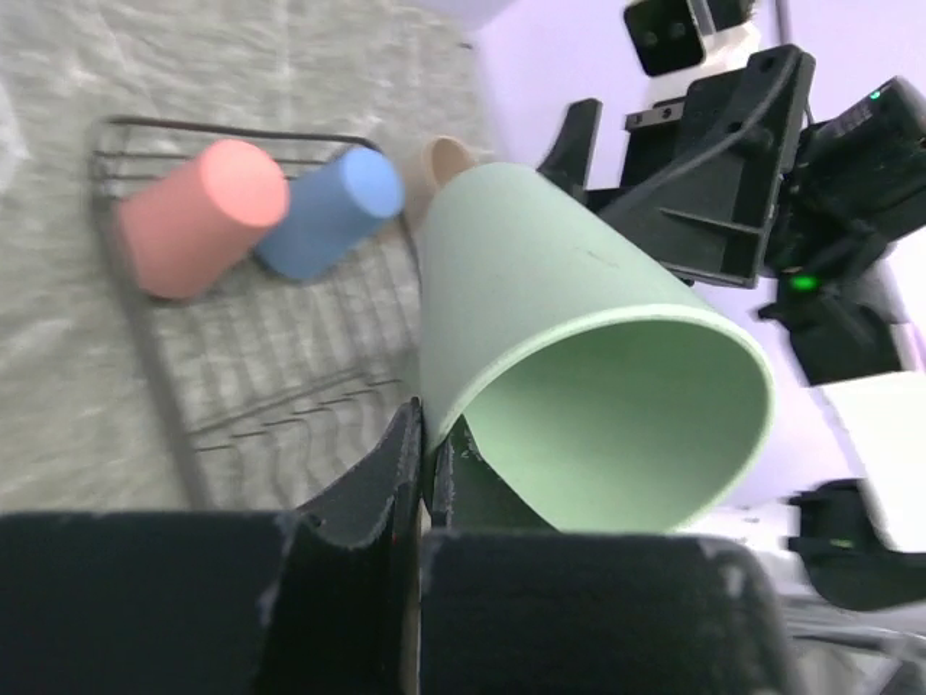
The breadth of the blue cup at pixel x=345, y=199 is about 71 mm.
Of the blue cup at pixel x=345, y=199 and the pink cup at pixel x=197, y=220, the lower depth value goes to the pink cup.
The real width of the pink cup at pixel x=197, y=220 is roughly 73 mm.
